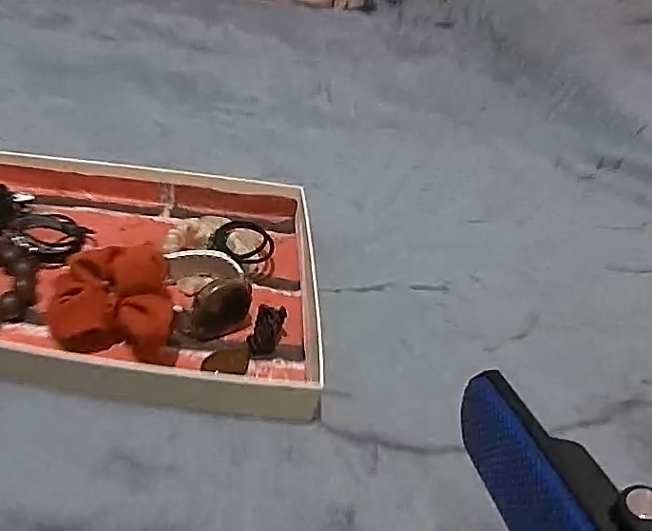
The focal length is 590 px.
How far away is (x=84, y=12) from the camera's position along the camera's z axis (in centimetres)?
100.7

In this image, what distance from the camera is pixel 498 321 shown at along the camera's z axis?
482 millimetres

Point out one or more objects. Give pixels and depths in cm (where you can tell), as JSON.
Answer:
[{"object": "tray", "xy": [316, 276]}, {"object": "gathered rust-red fabric scrunchie", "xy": [111, 309], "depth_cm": 35.0}, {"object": "grey bedspread", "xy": [501, 181], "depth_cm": 71.4}, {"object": "dark glossy disc", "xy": [216, 300], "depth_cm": 37.7}]

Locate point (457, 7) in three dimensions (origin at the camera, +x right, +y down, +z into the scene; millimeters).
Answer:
(391, -701, 1503)

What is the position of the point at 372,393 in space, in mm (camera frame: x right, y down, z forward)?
(32, 85, 389)

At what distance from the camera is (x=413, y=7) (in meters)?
1.553

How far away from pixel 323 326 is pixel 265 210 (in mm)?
148

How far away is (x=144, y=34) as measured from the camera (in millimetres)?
942

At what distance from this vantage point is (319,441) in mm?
346

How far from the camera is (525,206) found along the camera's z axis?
0.667 meters

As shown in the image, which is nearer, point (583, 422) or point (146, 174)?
point (583, 422)

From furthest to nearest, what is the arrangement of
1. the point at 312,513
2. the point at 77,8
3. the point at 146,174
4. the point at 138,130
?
1. the point at 77,8
2. the point at 138,130
3. the point at 146,174
4. the point at 312,513

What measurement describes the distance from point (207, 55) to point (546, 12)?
0.925m

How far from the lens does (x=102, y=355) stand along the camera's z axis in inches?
13.73

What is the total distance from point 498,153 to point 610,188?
168 millimetres

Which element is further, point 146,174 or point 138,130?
point 138,130

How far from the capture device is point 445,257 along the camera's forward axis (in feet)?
1.786

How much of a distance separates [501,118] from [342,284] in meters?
0.582
